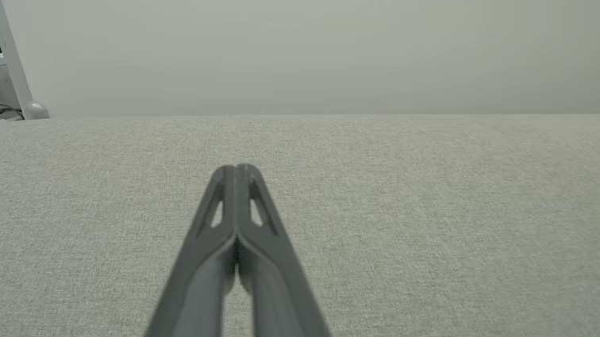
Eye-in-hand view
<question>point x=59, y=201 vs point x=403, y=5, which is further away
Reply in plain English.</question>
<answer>It's point x=403, y=5.</answer>
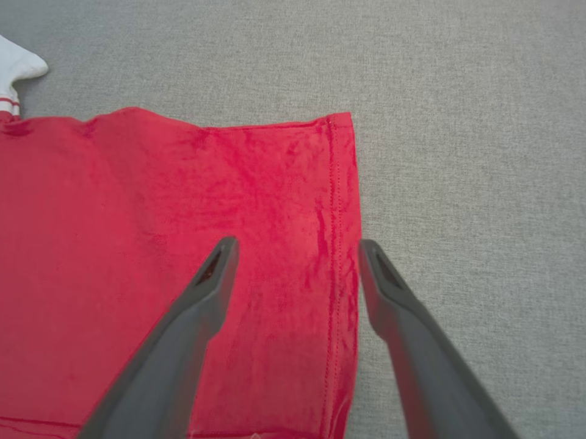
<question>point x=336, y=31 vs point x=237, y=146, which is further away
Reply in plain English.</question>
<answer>It's point x=336, y=31.</answer>
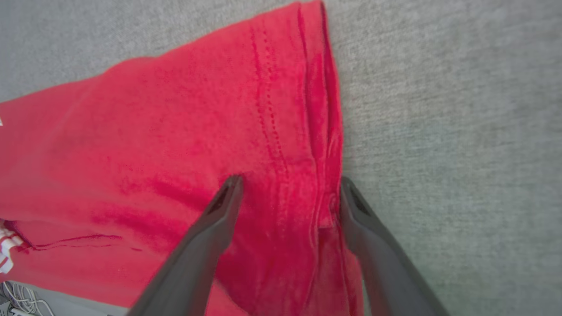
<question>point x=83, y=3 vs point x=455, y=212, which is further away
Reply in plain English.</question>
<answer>It's point x=83, y=3.</answer>
